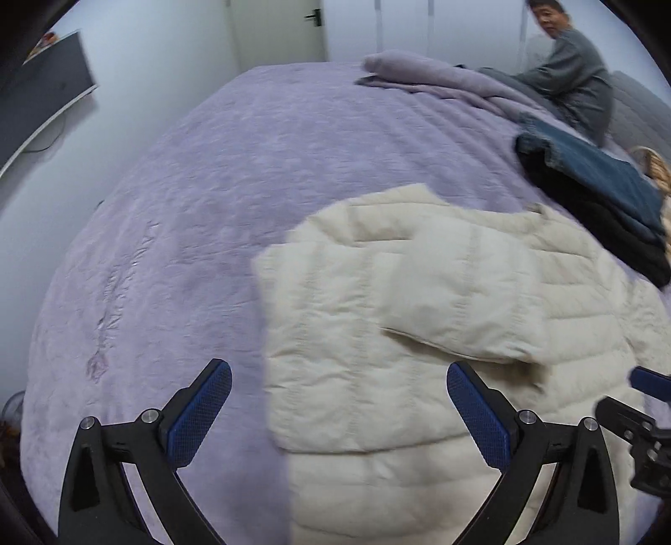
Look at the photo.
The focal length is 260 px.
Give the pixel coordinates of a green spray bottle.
Not in frame.

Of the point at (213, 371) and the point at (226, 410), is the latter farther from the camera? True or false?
True.

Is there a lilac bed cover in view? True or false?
True.

